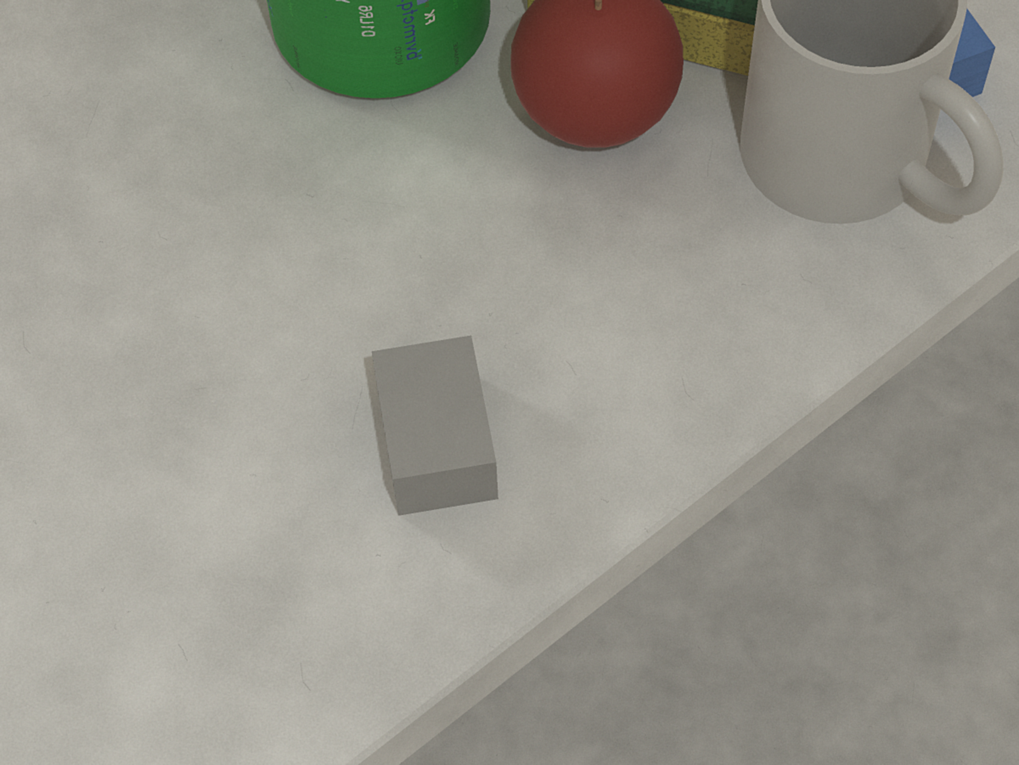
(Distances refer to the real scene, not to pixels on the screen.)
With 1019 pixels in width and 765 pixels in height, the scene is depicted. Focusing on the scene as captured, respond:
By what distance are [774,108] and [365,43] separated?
0.154 metres

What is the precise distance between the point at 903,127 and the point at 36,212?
12.64 inches

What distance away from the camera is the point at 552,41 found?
718 millimetres

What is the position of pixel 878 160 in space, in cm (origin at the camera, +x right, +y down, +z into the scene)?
(13.1, -7.9, 70.9)

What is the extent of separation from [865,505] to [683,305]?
892 millimetres

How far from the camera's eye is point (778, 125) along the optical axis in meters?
0.709

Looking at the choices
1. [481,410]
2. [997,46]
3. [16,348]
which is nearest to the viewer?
[481,410]

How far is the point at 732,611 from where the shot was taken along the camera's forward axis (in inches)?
60.43

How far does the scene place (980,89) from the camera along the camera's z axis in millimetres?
767

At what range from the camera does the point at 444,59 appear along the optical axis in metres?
0.761

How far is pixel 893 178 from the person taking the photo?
2.374 feet

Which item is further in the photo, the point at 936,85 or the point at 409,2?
the point at 409,2

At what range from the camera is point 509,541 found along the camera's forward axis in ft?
2.220

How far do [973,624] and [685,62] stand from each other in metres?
0.856

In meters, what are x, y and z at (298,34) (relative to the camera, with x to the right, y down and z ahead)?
(-0.080, -0.131, 0.751)

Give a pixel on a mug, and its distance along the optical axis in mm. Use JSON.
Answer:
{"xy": [859, 116], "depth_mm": 685}

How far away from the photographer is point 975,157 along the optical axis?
679 mm

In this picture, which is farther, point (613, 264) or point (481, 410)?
point (613, 264)
